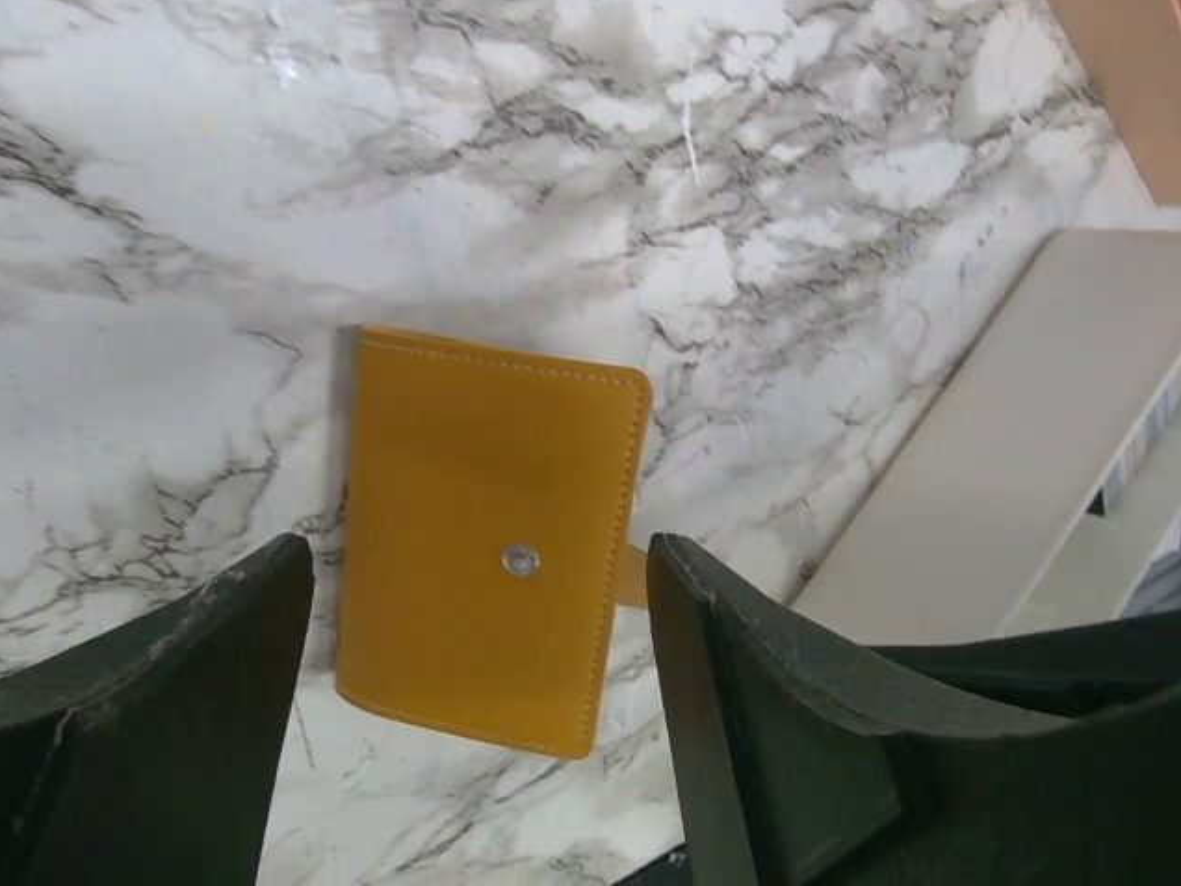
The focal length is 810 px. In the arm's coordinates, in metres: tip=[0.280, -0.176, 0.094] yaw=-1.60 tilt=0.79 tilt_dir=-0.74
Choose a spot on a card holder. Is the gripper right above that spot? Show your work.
Card holder: pixel (494, 431)
Spot straight below the gripper: (324, 444)
Offset right in the picture ≈ 0.029 m
Offset up in the picture ≈ 0.008 m
Picture right, in the arm's axes = (cos(yaw), sin(yaw)) = (cos(-1.60), sin(-1.60)) = (-0.029, -1.000)
Picture up, in the arm's axes = (-sin(yaw), cos(yaw)) = (1.000, -0.029)
Move = offset right × picture right + offset up × picture up = 0.029 × (-0.029, -1.000) + 0.008 × (1.000, -0.029) = (0.007, -0.029) m
Target = tip + move = (0.280, -0.176) + (0.007, -0.029) = (0.287, -0.205) m
Length of the move = √(0.007² + (-0.029)²) = 0.030 m
Lined up (within 0.02 m)? 0.030 ≥ 0.02, so no
